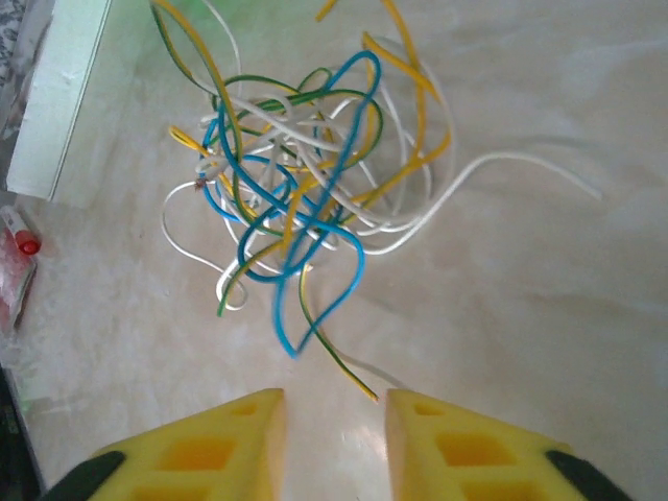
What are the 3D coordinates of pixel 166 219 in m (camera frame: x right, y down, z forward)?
(-0.100, -0.021, 0.243)

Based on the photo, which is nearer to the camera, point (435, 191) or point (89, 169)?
point (435, 191)

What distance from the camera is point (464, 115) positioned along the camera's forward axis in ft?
0.419

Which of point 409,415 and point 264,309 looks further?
point 264,309

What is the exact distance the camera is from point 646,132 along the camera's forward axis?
96mm

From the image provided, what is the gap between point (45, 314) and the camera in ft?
1.179

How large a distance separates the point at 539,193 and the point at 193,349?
0.166 metres

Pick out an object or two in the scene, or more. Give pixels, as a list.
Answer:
- cables (303, 198)

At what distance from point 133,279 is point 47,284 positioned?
177 millimetres

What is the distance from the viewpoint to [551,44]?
114 millimetres

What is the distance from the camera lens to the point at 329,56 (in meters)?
0.174

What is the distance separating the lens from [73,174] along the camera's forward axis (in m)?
0.378

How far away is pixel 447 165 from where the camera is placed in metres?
0.129

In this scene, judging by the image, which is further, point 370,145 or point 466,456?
point 370,145

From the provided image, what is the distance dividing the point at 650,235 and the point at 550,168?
1.12 inches

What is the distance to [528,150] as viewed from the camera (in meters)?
0.113

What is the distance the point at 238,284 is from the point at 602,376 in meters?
0.141

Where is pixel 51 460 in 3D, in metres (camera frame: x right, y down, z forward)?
(-0.203, 0.148, 0.292)
